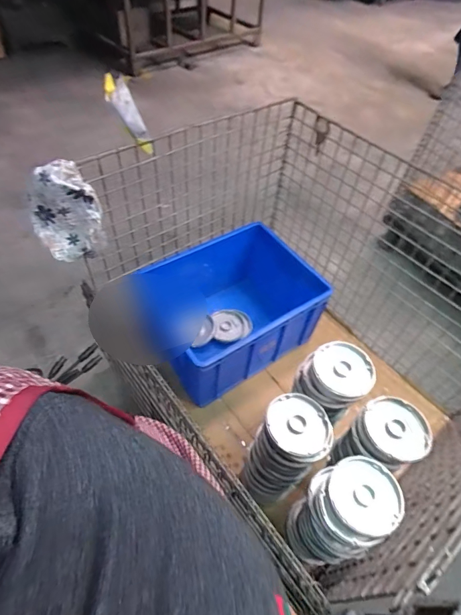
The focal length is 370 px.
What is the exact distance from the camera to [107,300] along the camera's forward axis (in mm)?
1171

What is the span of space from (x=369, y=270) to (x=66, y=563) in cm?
128.5

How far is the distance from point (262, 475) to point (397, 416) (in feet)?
1.22

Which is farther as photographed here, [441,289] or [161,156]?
[441,289]

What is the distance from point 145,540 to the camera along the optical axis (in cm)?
13.3

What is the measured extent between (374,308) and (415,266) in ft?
0.85

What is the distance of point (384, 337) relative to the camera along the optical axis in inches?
53.39

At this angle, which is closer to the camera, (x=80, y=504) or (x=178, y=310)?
(x=80, y=504)

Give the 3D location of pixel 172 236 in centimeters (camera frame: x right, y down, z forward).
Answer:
(-18.4, -22.7, 118.7)

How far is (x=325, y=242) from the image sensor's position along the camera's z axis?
1.35 metres

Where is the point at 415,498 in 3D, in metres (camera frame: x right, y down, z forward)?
(0.552, 0.572, 1.117)

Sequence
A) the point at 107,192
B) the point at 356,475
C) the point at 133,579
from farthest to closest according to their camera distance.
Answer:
the point at 107,192 → the point at 356,475 → the point at 133,579

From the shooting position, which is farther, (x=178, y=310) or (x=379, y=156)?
(x=178, y=310)

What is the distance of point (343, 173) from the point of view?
1.14 metres

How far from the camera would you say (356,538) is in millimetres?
704

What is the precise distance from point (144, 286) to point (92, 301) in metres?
0.17

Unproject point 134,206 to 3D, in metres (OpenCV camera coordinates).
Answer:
(-0.263, -0.277, 1.021)

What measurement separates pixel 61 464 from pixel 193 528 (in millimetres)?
56

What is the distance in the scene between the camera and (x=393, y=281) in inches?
47.52

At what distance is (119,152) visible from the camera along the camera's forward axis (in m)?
0.87

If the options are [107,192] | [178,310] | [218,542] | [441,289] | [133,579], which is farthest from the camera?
[178,310]

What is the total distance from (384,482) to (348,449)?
0.448 ft

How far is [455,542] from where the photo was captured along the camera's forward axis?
0.43 meters
